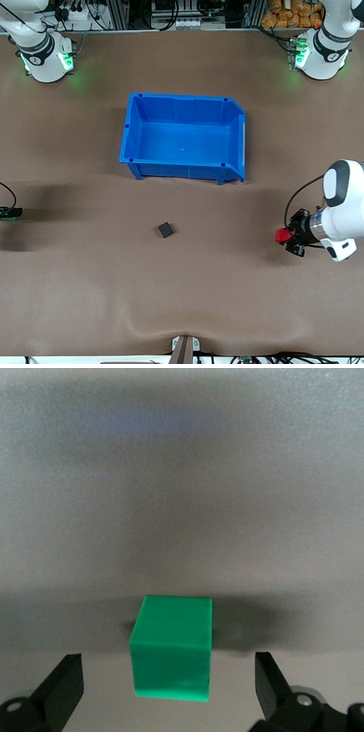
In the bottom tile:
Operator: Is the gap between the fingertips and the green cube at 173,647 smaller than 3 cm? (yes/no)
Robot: No
